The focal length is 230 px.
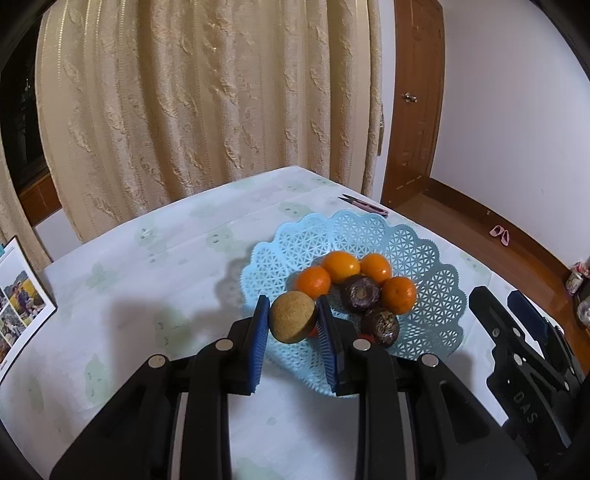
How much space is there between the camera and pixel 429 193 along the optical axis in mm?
2145

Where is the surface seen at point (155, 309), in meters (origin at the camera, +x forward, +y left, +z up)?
(0.230, 0.165, -0.079)

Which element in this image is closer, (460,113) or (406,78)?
(406,78)

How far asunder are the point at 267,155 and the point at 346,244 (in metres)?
0.608

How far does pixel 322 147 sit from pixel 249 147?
276 mm

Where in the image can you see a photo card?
(18, 295)

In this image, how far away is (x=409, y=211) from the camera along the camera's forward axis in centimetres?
184.9

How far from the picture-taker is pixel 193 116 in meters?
0.542

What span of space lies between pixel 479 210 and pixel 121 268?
2652 millimetres

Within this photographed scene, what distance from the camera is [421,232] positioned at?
33.6cm

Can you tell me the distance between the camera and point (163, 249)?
0.314 m

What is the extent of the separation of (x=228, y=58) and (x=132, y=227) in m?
0.457

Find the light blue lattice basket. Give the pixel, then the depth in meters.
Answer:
(423, 251), 0.233 meters

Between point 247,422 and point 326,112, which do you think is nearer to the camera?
point 247,422

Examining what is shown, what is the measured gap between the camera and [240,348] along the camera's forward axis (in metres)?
0.077

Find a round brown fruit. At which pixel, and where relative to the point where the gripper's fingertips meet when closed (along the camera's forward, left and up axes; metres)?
(292,322), offset (-0.025, 0.000, -0.003)

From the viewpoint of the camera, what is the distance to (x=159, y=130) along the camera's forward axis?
1.549ft

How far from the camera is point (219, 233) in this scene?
1.119 ft

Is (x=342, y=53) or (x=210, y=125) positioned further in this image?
(x=342, y=53)

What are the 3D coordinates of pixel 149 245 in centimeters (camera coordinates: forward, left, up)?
(32.0, 23.5, -0.3)
